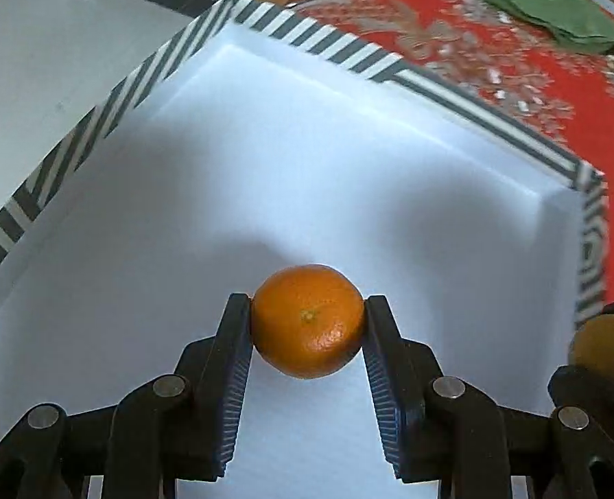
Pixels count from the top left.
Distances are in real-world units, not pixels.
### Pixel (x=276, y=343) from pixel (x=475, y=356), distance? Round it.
~10 centimeters

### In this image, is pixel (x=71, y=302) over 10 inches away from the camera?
nope

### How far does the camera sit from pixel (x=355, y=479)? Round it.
~14 centimeters

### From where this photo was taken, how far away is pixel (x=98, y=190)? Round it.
~17 centimeters

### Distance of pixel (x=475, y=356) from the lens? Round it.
~17 centimeters

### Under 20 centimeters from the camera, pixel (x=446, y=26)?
nope

